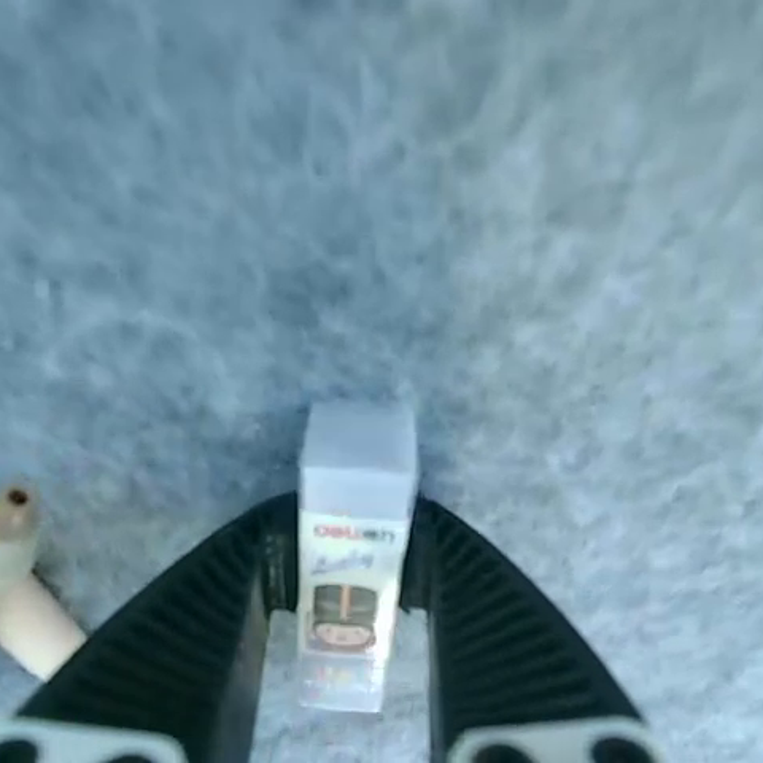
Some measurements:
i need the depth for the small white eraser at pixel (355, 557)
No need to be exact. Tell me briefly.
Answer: Its depth is about 11 centimeters.
